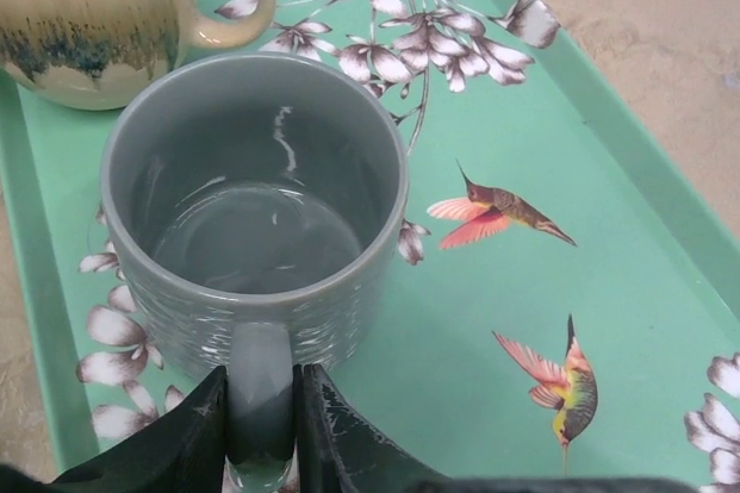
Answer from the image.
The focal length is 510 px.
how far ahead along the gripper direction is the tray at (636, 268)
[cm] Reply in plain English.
The along-axis distance from the fingertips to the tray at (636, 268) works out to 9.1cm.

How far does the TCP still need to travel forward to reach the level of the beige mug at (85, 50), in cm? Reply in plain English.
Counting only the direction the gripper points, the beige mug at (85, 50) is ahead of the jaw tips by 12.8cm.

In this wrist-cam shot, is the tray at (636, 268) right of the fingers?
Yes.

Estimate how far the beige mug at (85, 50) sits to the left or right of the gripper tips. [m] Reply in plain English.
To be in line with the beige mug at (85, 50), the fingertips should slide 0.078m to the left.

